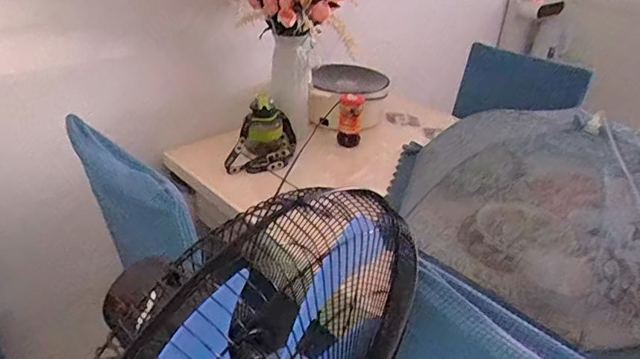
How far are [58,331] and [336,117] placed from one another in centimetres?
98.3

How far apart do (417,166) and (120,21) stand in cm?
87.2

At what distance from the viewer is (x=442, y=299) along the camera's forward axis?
568 mm

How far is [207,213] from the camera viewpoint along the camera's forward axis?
4.039ft

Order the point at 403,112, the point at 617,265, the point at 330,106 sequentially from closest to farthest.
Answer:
the point at 617,265 < the point at 330,106 < the point at 403,112

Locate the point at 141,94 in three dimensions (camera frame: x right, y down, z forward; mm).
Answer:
(-469, -224, 1259)

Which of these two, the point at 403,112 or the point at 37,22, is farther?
the point at 403,112

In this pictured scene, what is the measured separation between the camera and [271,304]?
481mm

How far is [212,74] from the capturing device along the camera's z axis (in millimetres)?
1252

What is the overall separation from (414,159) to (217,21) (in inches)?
25.12

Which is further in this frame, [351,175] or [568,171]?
[351,175]

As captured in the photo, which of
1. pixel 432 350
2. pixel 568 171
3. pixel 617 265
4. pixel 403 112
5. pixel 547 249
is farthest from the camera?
pixel 403 112

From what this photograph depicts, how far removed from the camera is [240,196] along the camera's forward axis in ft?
3.787

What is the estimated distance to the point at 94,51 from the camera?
1.211 meters

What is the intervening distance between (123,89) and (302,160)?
50.3 centimetres

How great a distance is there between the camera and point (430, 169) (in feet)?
4.323

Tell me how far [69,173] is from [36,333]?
43.7 centimetres

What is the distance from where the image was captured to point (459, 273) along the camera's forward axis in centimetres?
88.9

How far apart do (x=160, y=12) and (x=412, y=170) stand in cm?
78.2

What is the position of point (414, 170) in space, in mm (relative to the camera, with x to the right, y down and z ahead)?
(264, -24, 1341)

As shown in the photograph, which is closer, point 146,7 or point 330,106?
point 146,7

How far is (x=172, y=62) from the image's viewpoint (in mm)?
1245

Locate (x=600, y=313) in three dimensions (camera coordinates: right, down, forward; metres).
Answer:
(0.446, 0.214, 0.761)
